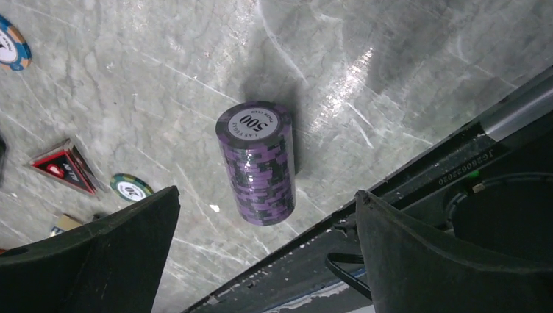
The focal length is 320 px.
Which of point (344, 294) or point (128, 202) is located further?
point (344, 294)

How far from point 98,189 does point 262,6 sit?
0.785 feet

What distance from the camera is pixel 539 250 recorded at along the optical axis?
0.131 metres

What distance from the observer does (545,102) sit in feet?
0.473

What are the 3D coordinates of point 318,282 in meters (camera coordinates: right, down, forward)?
(0.043, 0.130, 0.330)

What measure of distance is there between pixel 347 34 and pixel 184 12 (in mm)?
78

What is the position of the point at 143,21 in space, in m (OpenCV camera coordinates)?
(-0.068, -0.069, 0.161)

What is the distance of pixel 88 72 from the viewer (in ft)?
0.635

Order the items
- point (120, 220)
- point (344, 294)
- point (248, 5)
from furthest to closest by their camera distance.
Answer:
point (344, 294), point (248, 5), point (120, 220)

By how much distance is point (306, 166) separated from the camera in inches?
8.31

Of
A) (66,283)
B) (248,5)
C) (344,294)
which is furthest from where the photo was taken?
(344,294)

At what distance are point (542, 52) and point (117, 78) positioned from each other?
0.709 feet

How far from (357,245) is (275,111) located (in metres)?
0.154

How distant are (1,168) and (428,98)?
0.367 metres

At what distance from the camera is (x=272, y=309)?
1.347 ft

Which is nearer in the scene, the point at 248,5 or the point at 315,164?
the point at 248,5

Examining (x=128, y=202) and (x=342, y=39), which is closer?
(x=342, y=39)

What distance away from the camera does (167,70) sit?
18.0 cm

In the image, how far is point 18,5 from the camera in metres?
0.170

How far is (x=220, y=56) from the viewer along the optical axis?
0.166 meters

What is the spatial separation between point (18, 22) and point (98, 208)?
0.646ft

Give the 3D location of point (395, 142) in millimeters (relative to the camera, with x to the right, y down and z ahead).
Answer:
(68, -8, 181)

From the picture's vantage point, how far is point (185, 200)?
0.897 ft
